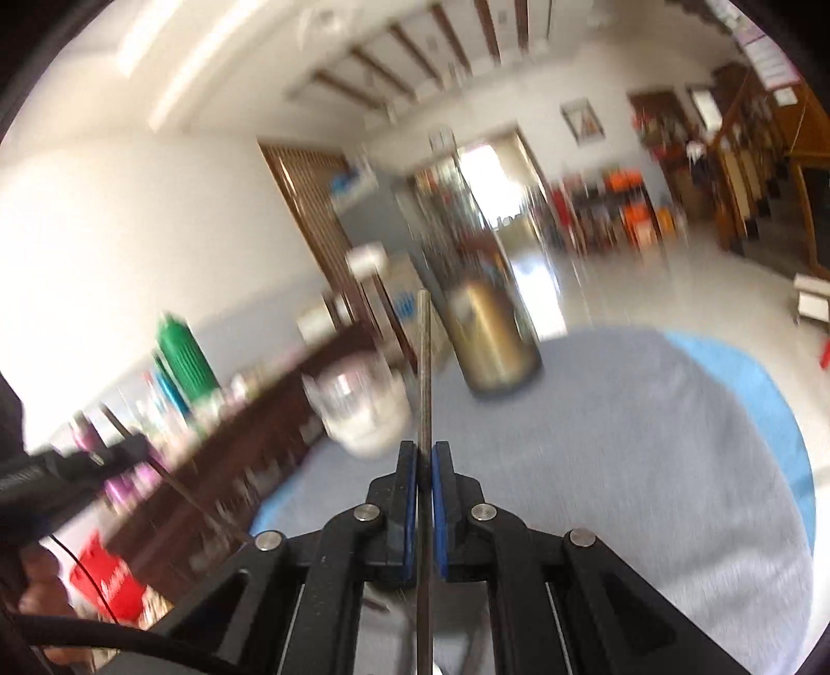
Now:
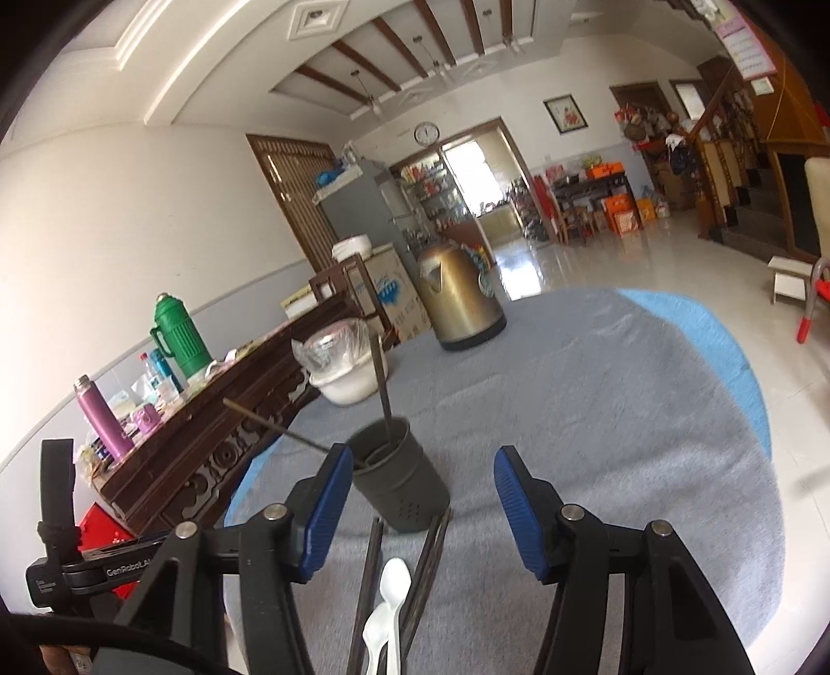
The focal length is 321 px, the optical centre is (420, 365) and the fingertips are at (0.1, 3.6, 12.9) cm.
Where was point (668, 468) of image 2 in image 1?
[722, 576]
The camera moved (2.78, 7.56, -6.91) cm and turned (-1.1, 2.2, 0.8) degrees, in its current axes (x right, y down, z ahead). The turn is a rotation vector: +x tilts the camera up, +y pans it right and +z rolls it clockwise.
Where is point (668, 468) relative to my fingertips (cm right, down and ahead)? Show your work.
Match in image 1: (722, 576)
Lens distortion: too large to triangulate
Depth by eye ~ 20.5 cm
Right of the camera ~ 21.6 cm
Down from the camera ~ 8.9 cm
From the fingertips = (right, down, depth) - fingertips = (21.6, 8.9, 20.5) - (0.1, 3.6, 12.9) = (21.5, 5.3, 7.6) cm
Is that point where the fingertips would close? no
